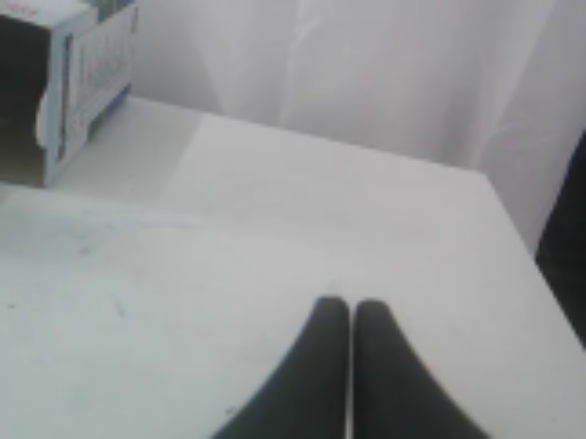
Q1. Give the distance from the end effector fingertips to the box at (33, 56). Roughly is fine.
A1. It measures 43 cm.

